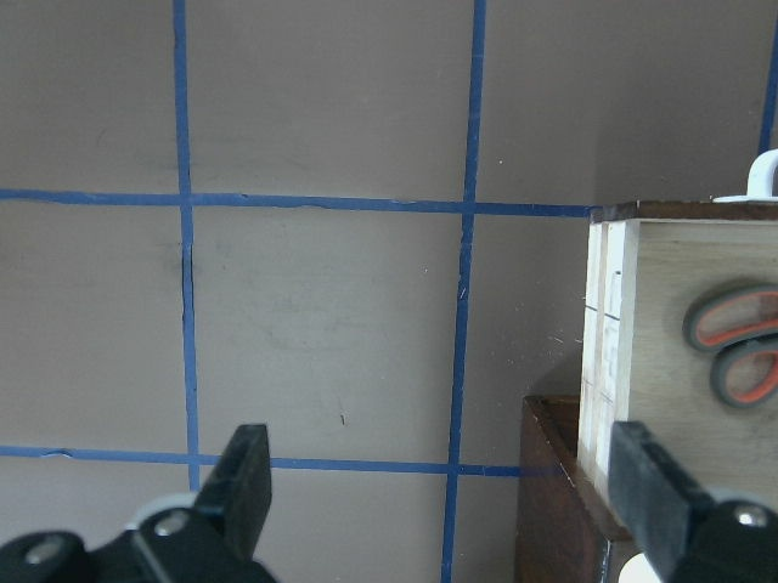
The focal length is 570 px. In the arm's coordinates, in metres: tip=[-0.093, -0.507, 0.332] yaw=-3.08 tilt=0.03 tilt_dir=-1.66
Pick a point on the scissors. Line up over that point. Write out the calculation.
Scissors: at (733, 324)
Spot straight below the gripper: (419, 268)
Gap right in the picture ≈ 0.203 m
Gap up in the picture ≈ -0.025 m
Picture right, in the arm's axes = (cos(yaw), sin(yaw)) = (cos(-3.08), sin(-3.08)) = (-0.998, -0.062)
Picture up, in the arm's axes = (-sin(yaw), cos(yaw)) = (0.062, -0.998)
Move = gap right × picture right + gap up × picture up = 0.203 × (-0.998, -0.062) + (-0.025) × (0.062, -0.998) = (-0.204, 0.012) m
Goal = tip + move = (-0.093, -0.507) + (-0.204, 0.012) = (-0.297, -0.495) m
Distance to move = √((-0.204)² + 0.012²) = 0.204 m
Lined up already (within 0.02 m)? 0.204 ≥ 0.02, so no
